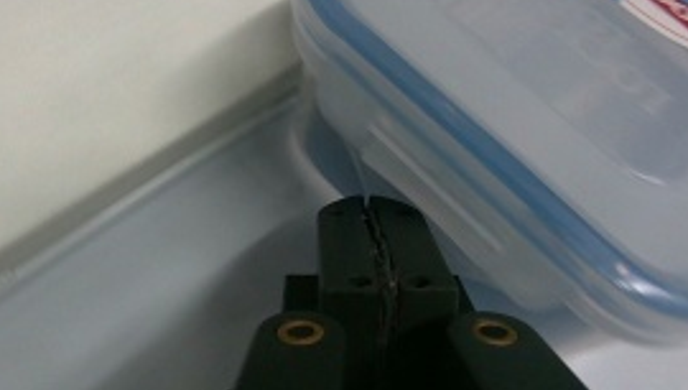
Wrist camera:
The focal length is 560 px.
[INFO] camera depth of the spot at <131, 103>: 117 mm
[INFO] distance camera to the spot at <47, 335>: 105 mm
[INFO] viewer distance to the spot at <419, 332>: 74 mm
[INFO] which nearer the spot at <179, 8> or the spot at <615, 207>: the spot at <615, 207>
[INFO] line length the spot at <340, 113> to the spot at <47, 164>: 61 mm
